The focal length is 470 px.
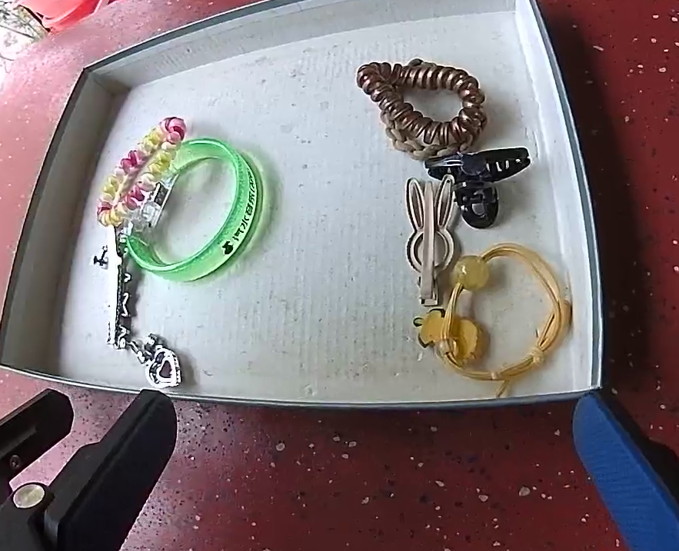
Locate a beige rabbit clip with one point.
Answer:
(431, 227)

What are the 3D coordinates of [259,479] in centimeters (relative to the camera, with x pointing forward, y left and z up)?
(18.0, 3.4, -8.3)

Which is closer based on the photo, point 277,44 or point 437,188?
point 437,188

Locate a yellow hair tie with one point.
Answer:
(502, 320)

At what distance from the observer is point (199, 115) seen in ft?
0.833

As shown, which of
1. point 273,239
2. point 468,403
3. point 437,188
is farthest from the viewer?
point 273,239

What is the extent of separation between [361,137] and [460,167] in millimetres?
57

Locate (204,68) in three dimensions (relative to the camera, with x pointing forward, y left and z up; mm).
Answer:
(271, 87, 129)

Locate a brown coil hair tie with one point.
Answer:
[425, 108]

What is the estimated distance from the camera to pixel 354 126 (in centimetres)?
21.6

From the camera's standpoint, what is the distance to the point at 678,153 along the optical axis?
16.6cm

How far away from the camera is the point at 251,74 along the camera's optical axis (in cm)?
25.3

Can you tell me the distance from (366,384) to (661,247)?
0.428ft

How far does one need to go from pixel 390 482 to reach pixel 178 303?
12.5cm

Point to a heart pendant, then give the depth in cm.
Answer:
(164,370), 20.4 cm

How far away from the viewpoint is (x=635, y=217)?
0.540ft

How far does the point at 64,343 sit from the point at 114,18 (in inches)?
12.10

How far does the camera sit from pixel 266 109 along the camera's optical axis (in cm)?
23.8

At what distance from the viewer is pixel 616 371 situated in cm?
15.0

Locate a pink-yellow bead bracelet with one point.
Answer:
(141, 174)

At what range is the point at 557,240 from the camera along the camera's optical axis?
17.0 cm

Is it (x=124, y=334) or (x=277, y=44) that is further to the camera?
(x=277, y=44)

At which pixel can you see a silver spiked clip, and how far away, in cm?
(123, 297), 22.2 cm
